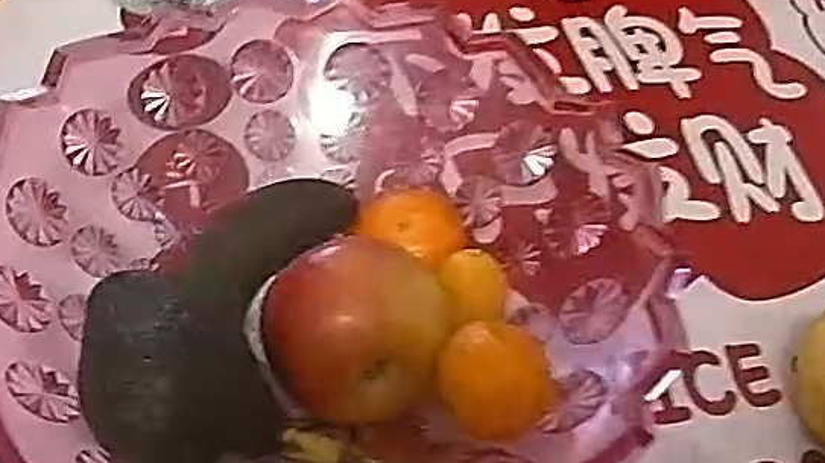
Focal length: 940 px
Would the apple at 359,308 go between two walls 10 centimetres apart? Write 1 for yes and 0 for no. 1
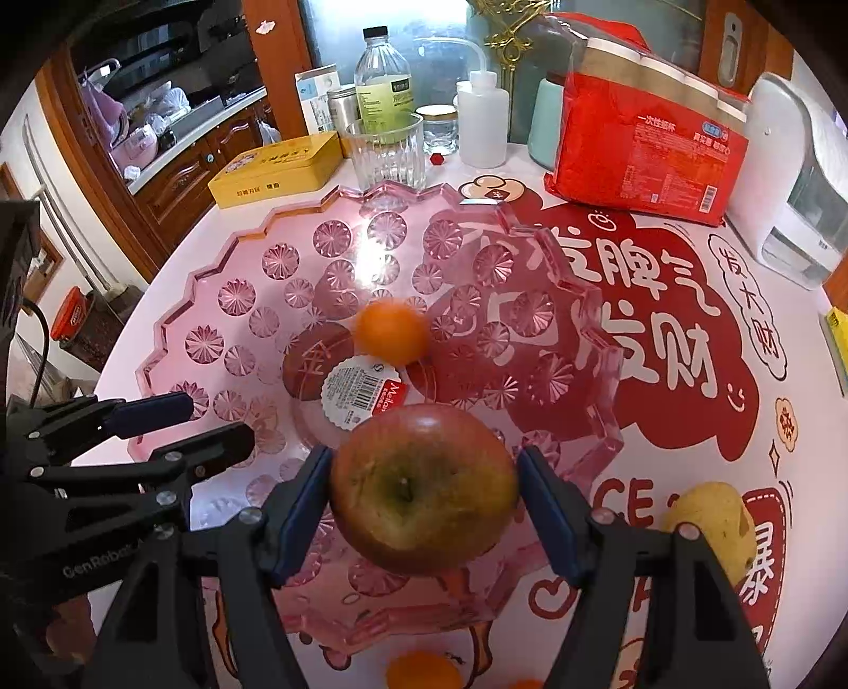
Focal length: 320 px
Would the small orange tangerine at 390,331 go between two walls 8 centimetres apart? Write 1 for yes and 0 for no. 1
